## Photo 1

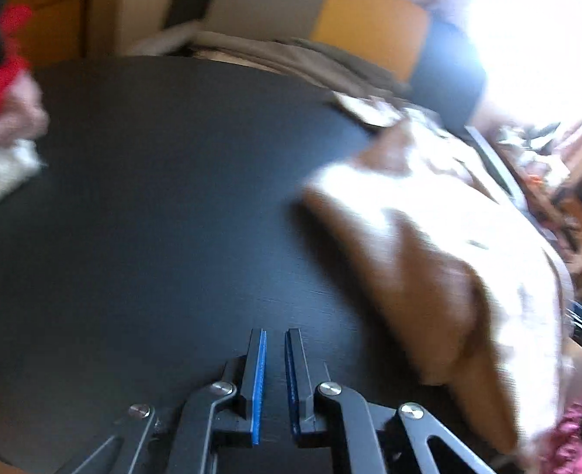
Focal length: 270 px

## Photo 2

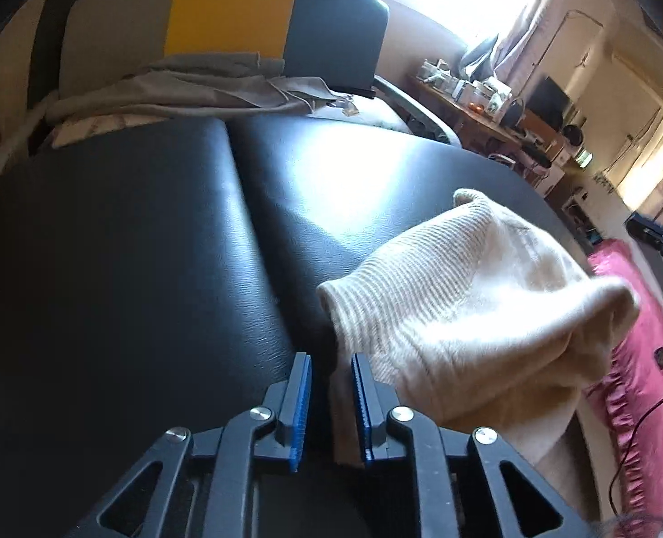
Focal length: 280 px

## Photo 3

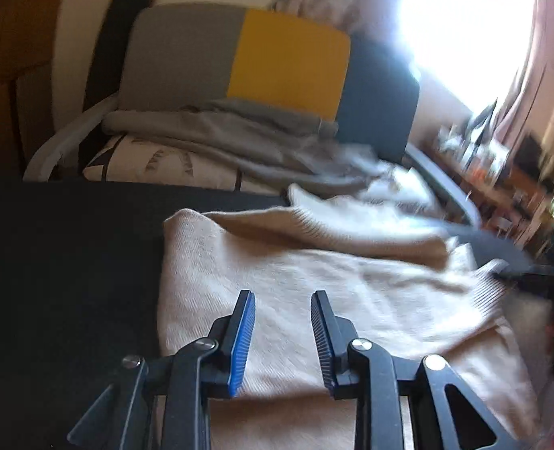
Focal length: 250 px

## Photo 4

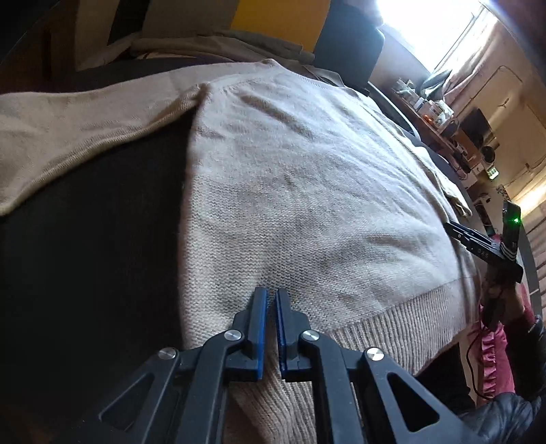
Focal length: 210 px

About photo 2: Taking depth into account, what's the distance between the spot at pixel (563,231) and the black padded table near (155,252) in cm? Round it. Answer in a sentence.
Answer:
My estimate is 95 cm.
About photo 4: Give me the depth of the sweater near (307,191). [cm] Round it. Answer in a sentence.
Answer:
That's 16 cm.
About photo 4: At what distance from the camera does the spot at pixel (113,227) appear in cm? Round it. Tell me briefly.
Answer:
Depth: 12 cm.
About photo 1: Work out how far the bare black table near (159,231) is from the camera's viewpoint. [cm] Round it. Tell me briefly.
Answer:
Depth: 16 cm.
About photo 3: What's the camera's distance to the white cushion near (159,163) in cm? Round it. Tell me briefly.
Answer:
About 50 cm from the camera.
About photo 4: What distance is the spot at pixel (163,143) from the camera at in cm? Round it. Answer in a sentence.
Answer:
I'd estimate 16 cm.
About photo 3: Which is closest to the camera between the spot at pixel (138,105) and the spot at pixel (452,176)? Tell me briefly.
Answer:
The spot at pixel (138,105).
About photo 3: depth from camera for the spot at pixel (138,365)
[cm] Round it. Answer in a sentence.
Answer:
The depth is 6 cm.
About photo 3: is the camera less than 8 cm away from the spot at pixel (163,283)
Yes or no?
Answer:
No
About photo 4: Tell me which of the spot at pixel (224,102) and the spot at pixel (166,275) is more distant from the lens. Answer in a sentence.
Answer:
The spot at pixel (224,102) is deeper.
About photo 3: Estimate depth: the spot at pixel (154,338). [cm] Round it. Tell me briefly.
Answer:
17 cm.
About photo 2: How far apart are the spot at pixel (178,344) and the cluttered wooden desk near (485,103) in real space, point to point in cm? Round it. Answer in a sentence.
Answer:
The distance is about 161 cm.
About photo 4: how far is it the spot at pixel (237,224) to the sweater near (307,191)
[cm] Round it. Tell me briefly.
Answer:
Around 7 cm, point to point.
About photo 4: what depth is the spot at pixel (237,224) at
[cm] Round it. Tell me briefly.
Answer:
About 13 cm from the camera.
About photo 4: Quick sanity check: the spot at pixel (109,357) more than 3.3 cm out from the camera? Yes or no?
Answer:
Yes
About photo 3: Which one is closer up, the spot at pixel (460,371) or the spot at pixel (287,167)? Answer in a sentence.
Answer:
It's the spot at pixel (460,371).
